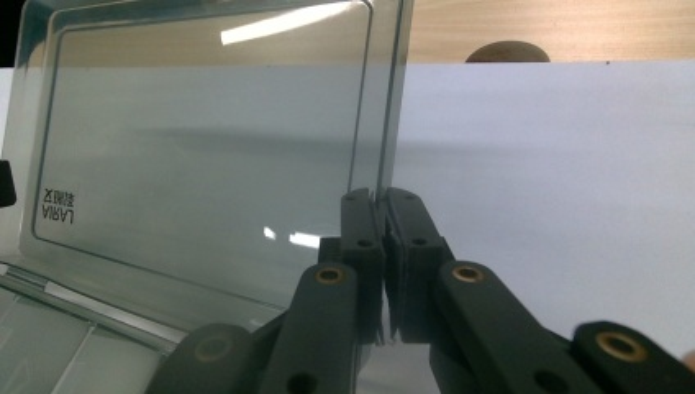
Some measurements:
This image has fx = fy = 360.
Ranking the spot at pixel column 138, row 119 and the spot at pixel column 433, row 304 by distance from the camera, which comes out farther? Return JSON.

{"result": "spot at pixel column 138, row 119"}

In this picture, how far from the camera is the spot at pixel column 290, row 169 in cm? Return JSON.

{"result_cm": 18.6}

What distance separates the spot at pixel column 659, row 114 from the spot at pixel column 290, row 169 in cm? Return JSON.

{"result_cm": 17.0}

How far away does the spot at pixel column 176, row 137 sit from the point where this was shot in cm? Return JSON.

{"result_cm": 22.6}

